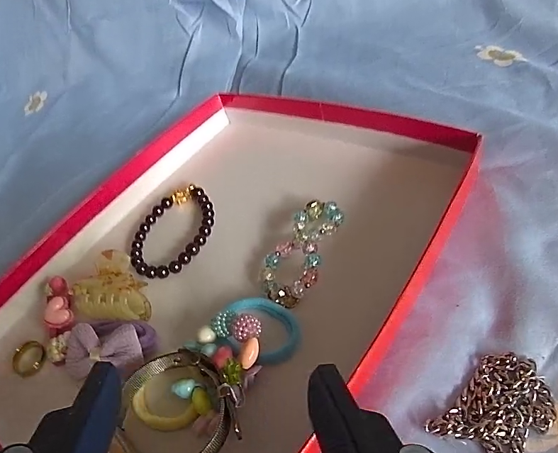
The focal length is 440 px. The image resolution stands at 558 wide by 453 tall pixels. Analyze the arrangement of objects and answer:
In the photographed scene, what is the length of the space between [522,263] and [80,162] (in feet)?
1.24

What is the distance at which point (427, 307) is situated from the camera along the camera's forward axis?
0.19m

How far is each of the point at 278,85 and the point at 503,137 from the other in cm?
20.0

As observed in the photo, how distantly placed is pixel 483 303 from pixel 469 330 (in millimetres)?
16

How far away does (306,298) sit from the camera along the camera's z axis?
211 millimetres

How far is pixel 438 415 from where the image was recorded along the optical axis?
0.15 metres

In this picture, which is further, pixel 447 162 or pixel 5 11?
pixel 5 11

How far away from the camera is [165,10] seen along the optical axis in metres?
0.47

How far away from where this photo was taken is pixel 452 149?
0.25 metres

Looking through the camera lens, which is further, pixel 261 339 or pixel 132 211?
pixel 132 211

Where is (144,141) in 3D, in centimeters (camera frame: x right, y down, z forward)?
(-12.2, -8.0, 38.3)

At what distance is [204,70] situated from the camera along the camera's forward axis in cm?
45.0

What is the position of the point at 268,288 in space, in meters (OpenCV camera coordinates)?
(-0.005, 0.031, 0.216)

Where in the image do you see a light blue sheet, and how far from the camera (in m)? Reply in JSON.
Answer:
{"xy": [343, 7], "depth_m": 0.417}

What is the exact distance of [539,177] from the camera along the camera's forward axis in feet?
0.74

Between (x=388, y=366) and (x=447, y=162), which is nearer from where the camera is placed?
(x=388, y=366)

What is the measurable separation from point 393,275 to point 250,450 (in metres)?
0.11

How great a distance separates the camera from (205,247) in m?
0.25
